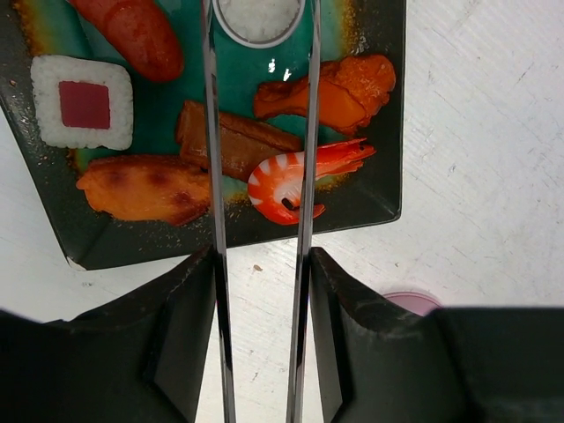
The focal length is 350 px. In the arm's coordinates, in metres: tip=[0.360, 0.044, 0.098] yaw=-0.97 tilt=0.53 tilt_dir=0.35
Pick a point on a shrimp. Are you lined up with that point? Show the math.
Shrimp: at (275, 182)
Where the gripper would land: (253, 208)
Offset right in the image ~ 0.012 m
Offset up in the image ~ 0.017 m
Image right, in the arm's axes = (cos(yaw), sin(yaw)) = (cos(-0.97), sin(-0.97)) = (0.565, -0.825)
Image up, in the arm's axes = (-sin(yaw), cos(yaw)) = (0.825, 0.565)
Move = offset right * image right + offset up * image up = 0.012 * (0.565, -0.825) + 0.017 * (0.825, 0.565) = (0.021, 0.000) m
Target = tip + move = (0.360, 0.044) + (0.021, 0.000) = (0.381, 0.044) m
Length of the move = sqrt(0.021**2 + 0.000**2) = 0.021 m
Lined up (within 0.02 m)? 0.021 >= 0.02, so no
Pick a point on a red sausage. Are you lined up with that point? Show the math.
Red sausage: at (136, 26)
Where the gripper would land: (253, 208)
Offset right in the image ~ -0.051 m
Offset up in the image ~ 0.093 m
Image right, in the arm's axes = (cos(yaw), sin(yaw)) = (cos(-0.97), sin(-0.97)) = (0.565, -0.825)
Image up, in the arm's axes = (-sin(yaw), cos(yaw)) = (0.825, 0.565)
Move = offset right * image right + offset up * image up = -0.051 * (0.565, -0.825) + 0.093 * (0.825, 0.565) = (0.048, 0.095) m
Target = tip + move = (0.360, 0.044) + (0.048, 0.095) = (0.408, 0.139) m
Length of the move = sqrt(0.048**2 + 0.095**2) = 0.106 m
Lined up (within 0.02 m)? 0.106 >= 0.02, so no
